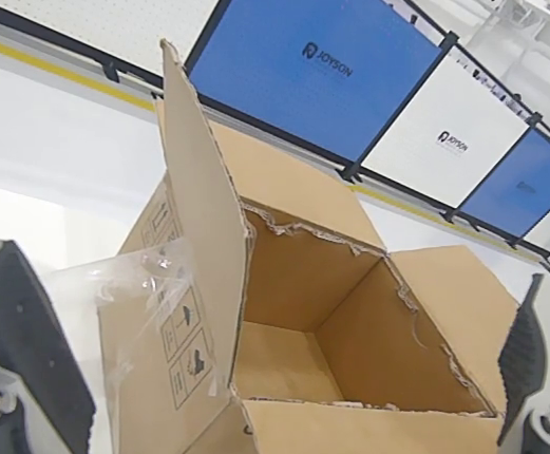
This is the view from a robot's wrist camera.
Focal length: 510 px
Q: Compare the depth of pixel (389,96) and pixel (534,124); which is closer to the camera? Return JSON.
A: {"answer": "pixel (389,96)"}
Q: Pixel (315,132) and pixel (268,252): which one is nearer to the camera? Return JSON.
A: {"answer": "pixel (268,252)"}
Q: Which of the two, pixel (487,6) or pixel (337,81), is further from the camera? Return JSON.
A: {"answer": "pixel (487,6)"}
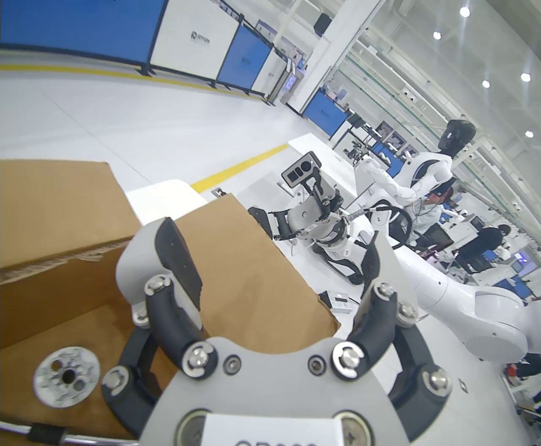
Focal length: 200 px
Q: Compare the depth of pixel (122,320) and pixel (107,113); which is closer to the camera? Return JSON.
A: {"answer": "pixel (122,320)"}
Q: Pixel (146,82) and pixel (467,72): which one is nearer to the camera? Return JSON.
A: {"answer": "pixel (146,82)"}
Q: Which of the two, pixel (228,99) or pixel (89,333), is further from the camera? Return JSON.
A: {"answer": "pixel (228,99)"}
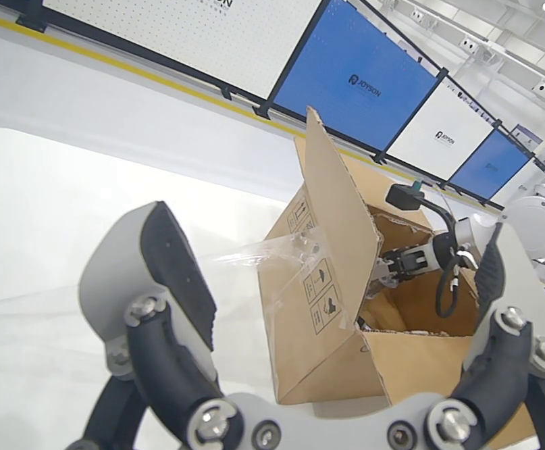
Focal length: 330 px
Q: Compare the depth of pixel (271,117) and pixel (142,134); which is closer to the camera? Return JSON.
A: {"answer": "pixel (142,134)"}
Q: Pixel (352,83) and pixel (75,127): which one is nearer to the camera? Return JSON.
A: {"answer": "pixel (75,127)"}
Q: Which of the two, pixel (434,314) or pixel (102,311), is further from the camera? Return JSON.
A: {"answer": "pixel (434,314)"}
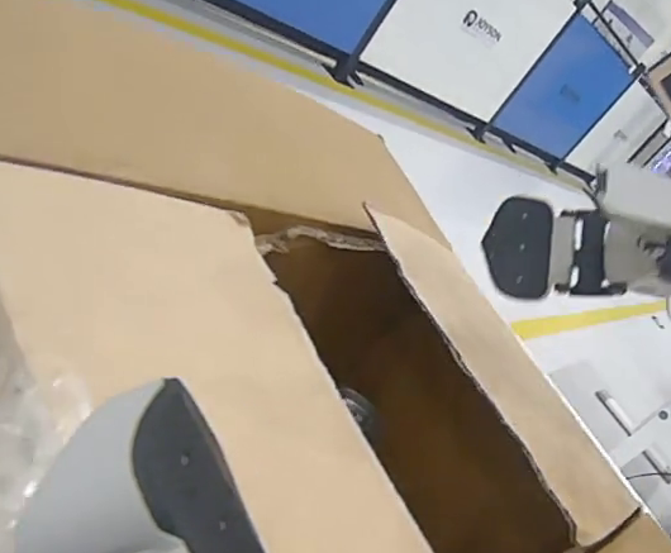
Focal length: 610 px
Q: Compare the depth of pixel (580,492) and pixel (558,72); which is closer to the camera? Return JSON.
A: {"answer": "pixel (580,492)"}
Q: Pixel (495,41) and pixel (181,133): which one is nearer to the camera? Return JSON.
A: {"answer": "pixel (181,133)"}
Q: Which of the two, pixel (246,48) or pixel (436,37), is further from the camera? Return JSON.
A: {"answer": "pixel (436,37)"}
